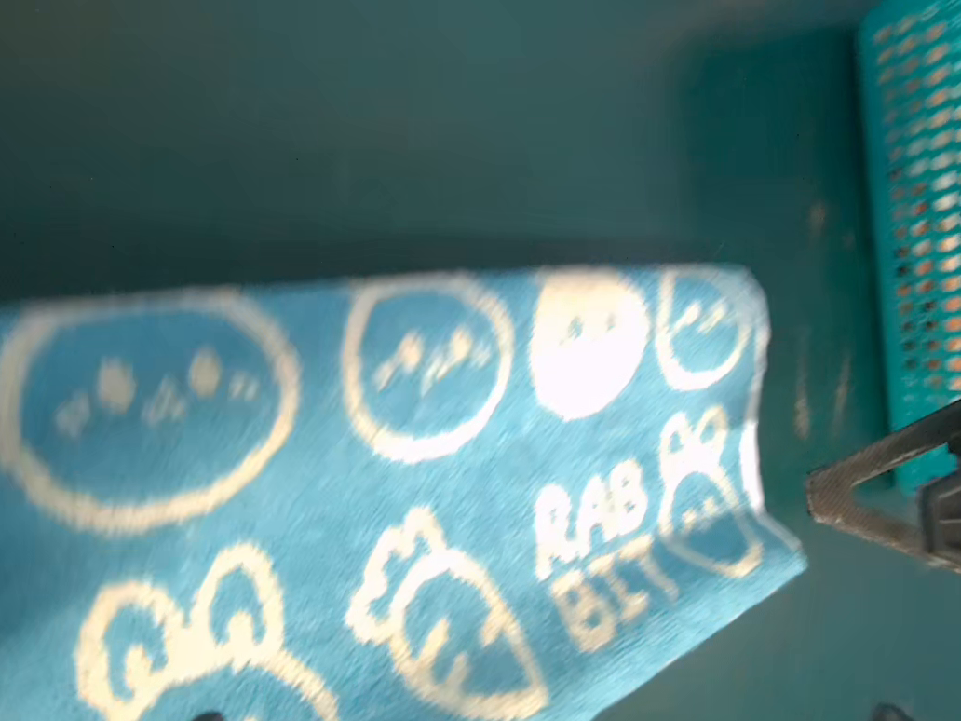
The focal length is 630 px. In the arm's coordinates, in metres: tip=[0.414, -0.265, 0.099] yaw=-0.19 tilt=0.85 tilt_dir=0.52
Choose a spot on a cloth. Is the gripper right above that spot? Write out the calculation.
Cloth: pixel (380, 518)
Where the gripper would land: (339, 582)
Gap right in the image ≈ 0.010 m
Gap up in the image ≈ 0.013 m
Image right, in the arm's axes = (cos(yaw), sin(yaw)) = (cos(-0.19), sin(-0.19)) = (0.982, -0.189)
Image up, in the arm's axes = (-sin(yaw), cos(yaw)) = (0.189, 0.982)
Move = gap right · image right + gap up · image up = 0.010 · (0.982, -0.189) + 0.013 · (0.189, 0.982) = (0.012, 0.011) m
Target = tip + move = (0.414, -0.265) + (0.012, 0.011) = (0.426, -0.254) m
Distance to move = √(0.012² + 0.011²) = 0.016 m
Lined up (within 0.02 m)? 0.016 < 0.02, so yes
